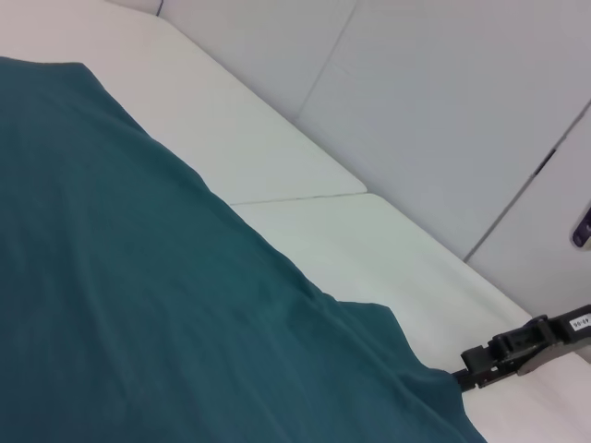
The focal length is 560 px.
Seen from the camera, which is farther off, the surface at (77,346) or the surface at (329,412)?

The surface at (329,412)

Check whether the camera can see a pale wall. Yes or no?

Yes

